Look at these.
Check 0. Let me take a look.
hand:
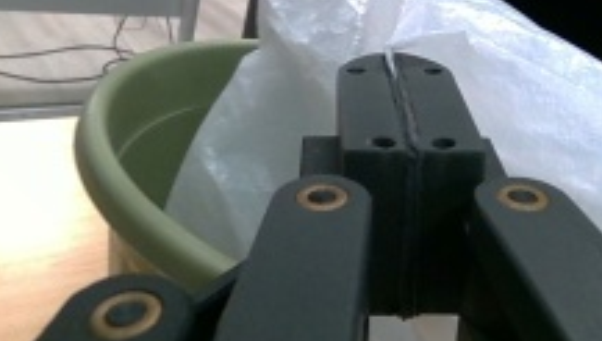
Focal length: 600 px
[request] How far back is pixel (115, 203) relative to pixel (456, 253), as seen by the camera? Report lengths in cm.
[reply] 7.4
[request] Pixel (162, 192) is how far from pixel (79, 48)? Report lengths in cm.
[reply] 225.4
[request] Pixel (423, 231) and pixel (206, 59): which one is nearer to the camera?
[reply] pixel (423, 231)
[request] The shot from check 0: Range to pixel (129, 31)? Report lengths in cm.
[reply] 261.4
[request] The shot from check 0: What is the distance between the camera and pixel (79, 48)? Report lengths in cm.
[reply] 234.7
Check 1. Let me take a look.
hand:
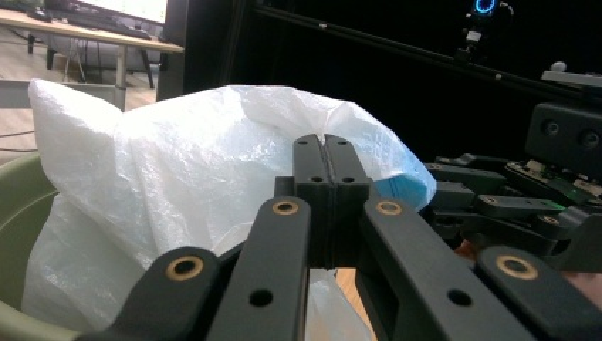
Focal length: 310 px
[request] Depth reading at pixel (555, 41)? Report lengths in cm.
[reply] 93.5
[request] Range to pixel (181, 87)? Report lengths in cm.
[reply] 193.2
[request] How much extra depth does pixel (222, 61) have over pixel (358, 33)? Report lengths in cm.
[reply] 43.5
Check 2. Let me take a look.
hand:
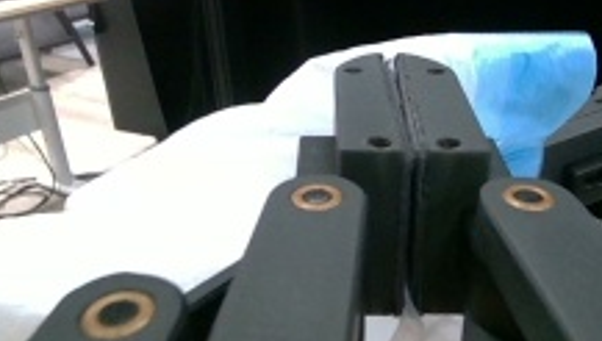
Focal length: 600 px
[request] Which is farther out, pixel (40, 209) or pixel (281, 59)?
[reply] pixel (40, 209)
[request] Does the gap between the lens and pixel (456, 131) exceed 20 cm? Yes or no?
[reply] no
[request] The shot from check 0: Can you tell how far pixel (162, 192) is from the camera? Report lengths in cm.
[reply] 28.7
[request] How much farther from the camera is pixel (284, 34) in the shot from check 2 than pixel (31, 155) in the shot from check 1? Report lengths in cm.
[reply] 153.1
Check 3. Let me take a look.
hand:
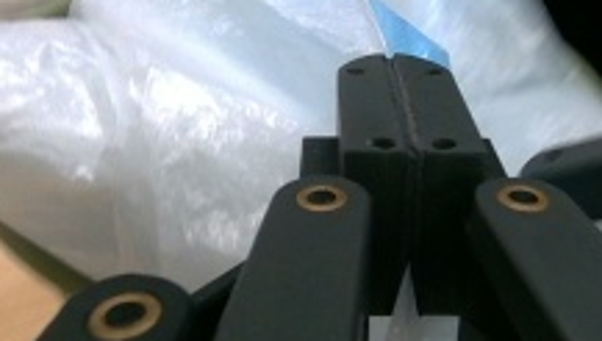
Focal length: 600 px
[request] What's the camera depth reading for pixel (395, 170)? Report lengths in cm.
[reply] 8.5
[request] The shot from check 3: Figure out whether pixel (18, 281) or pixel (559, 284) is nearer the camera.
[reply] pixel (559, 284)
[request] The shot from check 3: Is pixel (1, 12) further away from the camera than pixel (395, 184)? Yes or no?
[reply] yes
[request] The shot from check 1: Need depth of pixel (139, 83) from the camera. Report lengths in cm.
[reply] 357.0
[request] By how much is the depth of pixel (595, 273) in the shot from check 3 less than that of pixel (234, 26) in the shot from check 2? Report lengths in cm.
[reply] 165.7
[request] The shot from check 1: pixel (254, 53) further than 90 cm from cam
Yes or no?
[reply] yes
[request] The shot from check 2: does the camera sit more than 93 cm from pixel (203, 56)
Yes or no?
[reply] yes
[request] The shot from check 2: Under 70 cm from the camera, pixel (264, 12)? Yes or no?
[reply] no
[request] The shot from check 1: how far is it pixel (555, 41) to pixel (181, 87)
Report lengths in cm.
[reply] 183.3
